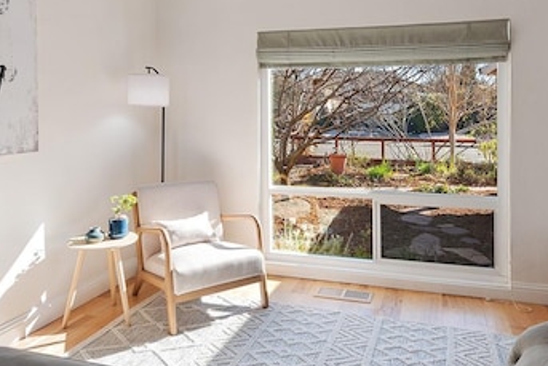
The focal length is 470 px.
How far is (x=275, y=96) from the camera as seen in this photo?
3.84 meters

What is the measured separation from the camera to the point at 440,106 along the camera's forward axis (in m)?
3.43

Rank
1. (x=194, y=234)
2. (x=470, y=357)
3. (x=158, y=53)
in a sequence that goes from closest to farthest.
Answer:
(x=470, y=357), (x=194, y=234), (x=158, y=53)

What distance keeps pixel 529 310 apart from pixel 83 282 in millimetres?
3025

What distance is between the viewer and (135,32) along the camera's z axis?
11.9 feet

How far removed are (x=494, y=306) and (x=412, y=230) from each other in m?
0.72

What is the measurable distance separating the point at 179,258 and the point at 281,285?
1.00m

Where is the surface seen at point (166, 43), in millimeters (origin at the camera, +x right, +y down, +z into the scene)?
(-920, -1204, 3913)

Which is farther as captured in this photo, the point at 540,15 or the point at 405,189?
the point at 405,189

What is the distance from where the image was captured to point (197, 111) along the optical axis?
12.8 ft

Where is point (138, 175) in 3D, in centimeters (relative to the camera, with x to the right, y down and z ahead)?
(-110, -8, 382)

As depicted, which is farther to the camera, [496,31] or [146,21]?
[146,21]

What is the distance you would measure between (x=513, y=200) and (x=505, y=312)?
738 millimetres

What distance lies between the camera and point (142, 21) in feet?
12.2

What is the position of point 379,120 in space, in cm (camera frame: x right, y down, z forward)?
(82, -50, 360)

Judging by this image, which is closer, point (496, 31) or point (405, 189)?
point (496, 31)

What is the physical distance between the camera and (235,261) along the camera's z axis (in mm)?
3036

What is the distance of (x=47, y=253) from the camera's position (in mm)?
3032

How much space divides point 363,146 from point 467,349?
1587 millimetres

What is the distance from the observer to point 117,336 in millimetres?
2920

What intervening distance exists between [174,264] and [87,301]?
36.0 inches

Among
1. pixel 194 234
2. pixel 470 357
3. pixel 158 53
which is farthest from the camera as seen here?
pixel 158 53

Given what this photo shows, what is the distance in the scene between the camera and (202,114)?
3890 mm
